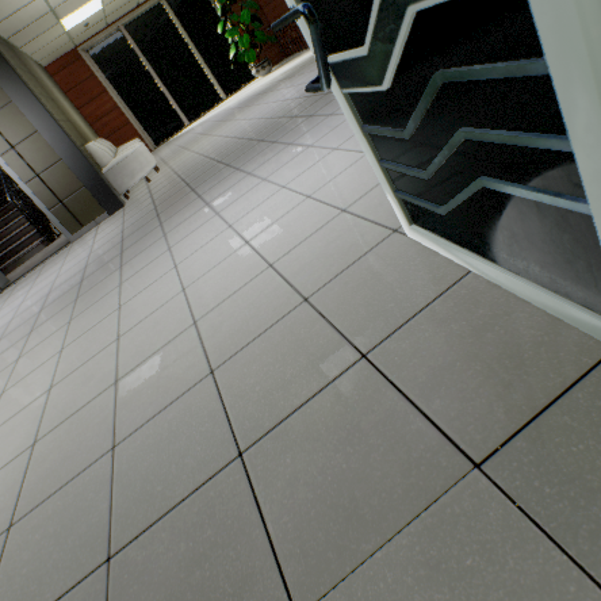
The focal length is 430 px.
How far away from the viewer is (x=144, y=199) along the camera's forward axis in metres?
6.22

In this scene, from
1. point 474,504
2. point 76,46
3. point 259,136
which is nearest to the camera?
point 474,504

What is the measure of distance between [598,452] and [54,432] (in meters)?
2.23

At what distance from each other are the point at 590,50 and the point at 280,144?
13.0 ft

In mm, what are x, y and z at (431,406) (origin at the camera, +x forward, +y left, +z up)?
(1200, -335, -268)

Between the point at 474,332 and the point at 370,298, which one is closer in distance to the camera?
the point at 474,332

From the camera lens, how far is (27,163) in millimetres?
6028

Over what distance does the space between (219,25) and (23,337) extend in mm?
10147

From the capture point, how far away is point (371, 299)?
1655 mm

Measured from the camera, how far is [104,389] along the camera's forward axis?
2.24 metres

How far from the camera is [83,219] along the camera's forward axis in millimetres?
6614

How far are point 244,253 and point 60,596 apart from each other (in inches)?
69.4

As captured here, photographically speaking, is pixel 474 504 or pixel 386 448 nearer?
pixel 474 504

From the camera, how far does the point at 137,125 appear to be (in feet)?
38.5

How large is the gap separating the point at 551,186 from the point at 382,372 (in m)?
0.71

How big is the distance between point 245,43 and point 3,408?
35.6 ft

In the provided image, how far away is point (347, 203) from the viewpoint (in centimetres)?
240

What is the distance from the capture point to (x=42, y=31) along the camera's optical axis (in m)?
7.75

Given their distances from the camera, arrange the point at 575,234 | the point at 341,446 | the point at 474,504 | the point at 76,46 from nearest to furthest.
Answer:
the point at 575,234, the point at 474,504, the point at 341,446, the point at 76,46

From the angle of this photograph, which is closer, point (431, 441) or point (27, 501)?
point (431, 441)

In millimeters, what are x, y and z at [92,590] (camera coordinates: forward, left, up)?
(1329, 611, -834)

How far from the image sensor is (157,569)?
4.16 ft

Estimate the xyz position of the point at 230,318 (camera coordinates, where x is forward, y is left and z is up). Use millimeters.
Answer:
(2107, 345, -78)
